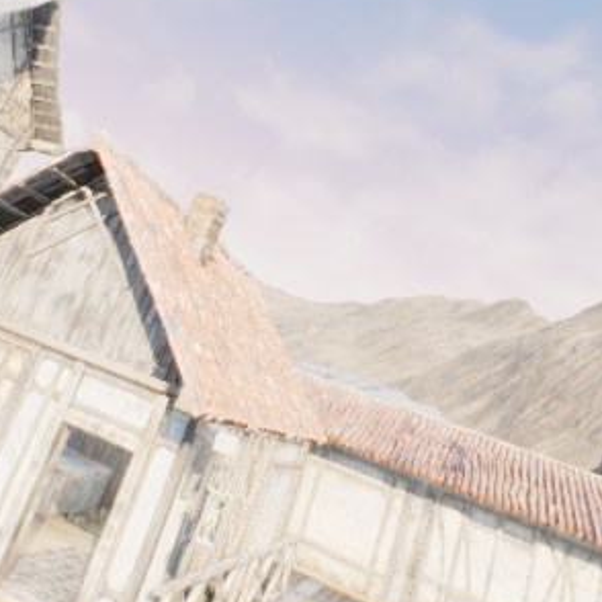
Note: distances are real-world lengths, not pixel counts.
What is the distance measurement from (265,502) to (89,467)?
406 centimetres

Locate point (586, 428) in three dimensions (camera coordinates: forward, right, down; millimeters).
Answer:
(54455, 21874, 9113)

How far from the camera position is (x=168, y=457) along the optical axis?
9.00 meters

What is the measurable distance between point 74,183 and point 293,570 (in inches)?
449

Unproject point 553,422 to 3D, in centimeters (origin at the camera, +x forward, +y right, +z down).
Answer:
(5682, 2026, 907)

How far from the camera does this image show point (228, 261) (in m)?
14.4

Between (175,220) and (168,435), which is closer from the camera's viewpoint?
(168,435)

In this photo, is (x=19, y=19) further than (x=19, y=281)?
Yes

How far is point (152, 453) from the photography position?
355 inches

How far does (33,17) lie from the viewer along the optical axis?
14068 mm

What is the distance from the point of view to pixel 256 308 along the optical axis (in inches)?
590

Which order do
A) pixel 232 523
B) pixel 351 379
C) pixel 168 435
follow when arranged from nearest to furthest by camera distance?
pixel 168 435 → pixel 232 523 → pixel 351 379

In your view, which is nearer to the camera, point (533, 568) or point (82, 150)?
point (82, 150)

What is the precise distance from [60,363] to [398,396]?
27.9 m

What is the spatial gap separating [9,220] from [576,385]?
197 ft

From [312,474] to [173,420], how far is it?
9.22 m

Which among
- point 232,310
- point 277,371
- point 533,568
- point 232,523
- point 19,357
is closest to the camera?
point 19,357

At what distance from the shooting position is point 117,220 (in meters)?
9.87

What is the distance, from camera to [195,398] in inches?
319

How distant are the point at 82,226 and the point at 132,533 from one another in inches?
169

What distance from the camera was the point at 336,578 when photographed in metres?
17.1

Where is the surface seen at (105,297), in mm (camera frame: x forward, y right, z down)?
(9593, -2854, -121)

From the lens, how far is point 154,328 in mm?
9287
